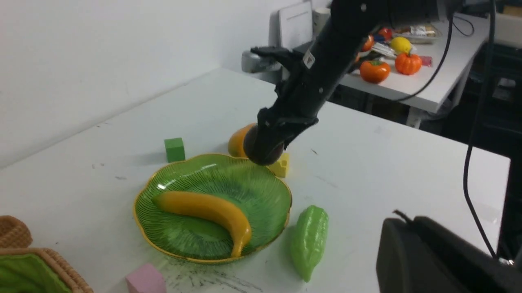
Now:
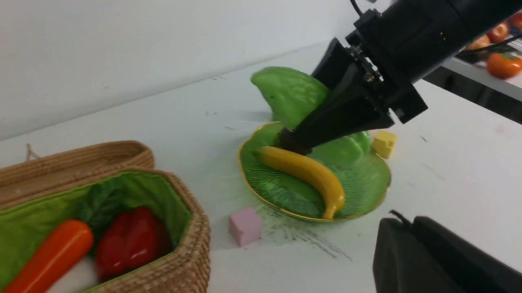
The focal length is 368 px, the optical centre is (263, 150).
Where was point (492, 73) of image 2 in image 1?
[366, 80]
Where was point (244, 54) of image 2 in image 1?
[127, 96]
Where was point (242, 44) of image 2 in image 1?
[123, 87]
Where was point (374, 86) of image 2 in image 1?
moved
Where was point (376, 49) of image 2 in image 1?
moved
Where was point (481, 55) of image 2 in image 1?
[353, 65]
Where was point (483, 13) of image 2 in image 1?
moved
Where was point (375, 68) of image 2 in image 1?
moved
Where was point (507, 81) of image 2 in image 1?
[379, 84]
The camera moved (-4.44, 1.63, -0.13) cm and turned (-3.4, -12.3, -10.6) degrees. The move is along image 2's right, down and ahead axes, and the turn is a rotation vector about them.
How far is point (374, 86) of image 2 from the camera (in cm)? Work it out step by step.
In image 1: it moved, so can't triangulate
Estimated depth ≈ 29.4 cm
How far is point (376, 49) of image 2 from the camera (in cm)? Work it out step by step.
In image 1: it moved, so can't triangulate
Estimated depth ≈ 29.8 cm
